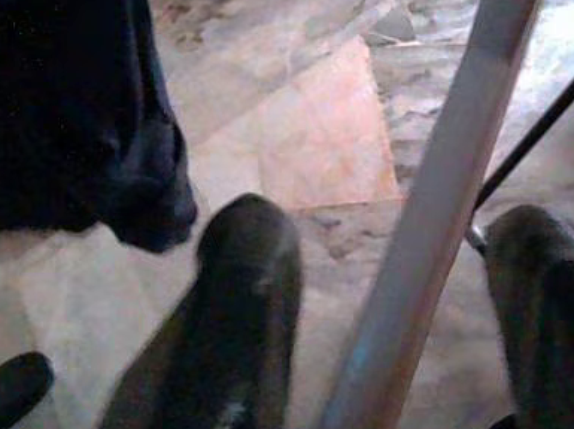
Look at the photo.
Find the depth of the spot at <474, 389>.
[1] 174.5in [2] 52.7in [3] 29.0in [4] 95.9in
3

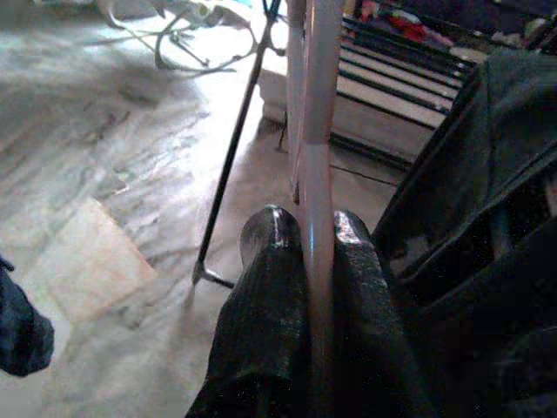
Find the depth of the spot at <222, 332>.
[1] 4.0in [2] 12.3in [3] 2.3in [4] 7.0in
3

